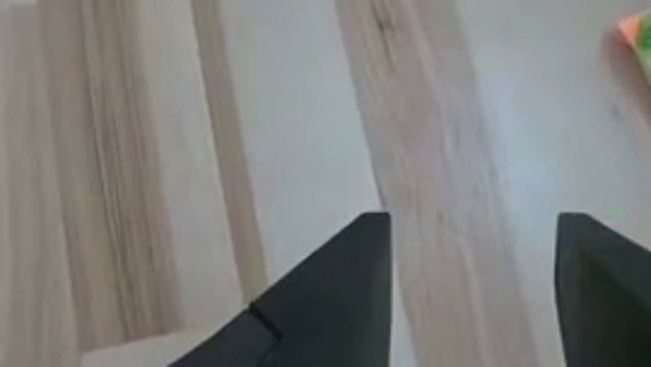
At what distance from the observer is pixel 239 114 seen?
0.777 feet

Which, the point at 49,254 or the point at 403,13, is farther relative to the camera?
the point at 403,13

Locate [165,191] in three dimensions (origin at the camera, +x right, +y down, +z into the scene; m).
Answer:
(-0.045, 0.002, 0.230)

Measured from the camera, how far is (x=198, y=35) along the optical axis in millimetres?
240

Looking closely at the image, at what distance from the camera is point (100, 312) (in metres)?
0.222

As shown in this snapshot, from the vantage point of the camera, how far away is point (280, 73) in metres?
0.240

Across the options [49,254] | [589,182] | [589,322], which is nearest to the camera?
[589,322]

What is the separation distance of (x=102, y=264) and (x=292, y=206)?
0.055 meters

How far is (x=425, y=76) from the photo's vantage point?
245mm

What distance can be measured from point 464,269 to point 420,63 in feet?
0.215

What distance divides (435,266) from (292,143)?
5.6 centimetres

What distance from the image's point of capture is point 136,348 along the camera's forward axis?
8.70 inches

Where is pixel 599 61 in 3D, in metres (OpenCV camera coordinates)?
(0.093, -0.041, 0.253)

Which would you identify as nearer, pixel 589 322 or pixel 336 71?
pixel 589 322

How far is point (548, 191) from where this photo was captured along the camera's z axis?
0.793 feet

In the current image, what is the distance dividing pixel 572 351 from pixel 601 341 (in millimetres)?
10

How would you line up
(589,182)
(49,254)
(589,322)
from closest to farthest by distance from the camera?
(589,322) → (49,254) → (589,182)

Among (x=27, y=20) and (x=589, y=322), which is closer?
(x=589, y=322)

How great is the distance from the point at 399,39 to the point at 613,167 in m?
0.081

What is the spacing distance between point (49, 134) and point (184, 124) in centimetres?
3.7

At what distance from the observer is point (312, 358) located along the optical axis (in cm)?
6.7

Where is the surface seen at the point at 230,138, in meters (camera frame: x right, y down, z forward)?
(-0.028, -0.014, 0.235)

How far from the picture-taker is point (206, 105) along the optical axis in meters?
0.236
